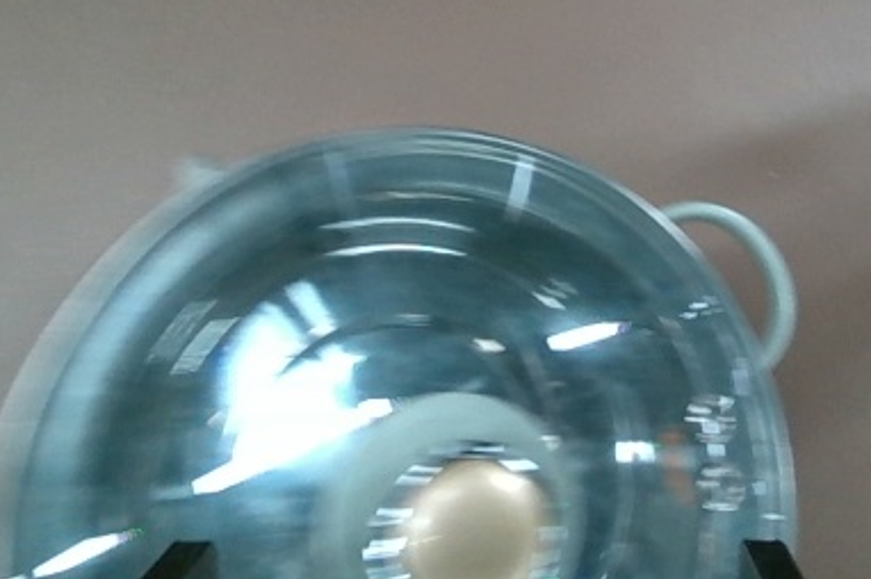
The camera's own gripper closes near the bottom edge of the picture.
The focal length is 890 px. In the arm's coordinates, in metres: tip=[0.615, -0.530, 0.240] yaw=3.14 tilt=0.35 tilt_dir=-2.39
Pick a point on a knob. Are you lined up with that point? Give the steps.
Knob: at (475, 539)
Where the gripper would land: (444, 520)
Error right in the picture ≈ 0.008 m
Error up in the picture ≈ -0.005 m
Picture right, in the arm's axes = (cos(yaw), sin(yaw)) = (cos(3.14), sin(3.14)) = (-1.000, 0.002)
Picture up, in the arm's axes = (-sin(yaw), cos(yaw)) = (-0.002, -1.000)
Move = error right × picture right + error up × picture up = 0.008 × (-1.000, 0.002) + (-0.005) × (-0.002, -1.000) = (-0.008, 0.005) m
New position = tip + move = (0.615, -0.530) + (-0.008, 0.005) = (0.607, -0.525) m
Distance to move = √((-0.008)² + 0.005²) = 0.009 m
Lined up (within 0.02 m)? 0.009 < 0.02, so yes
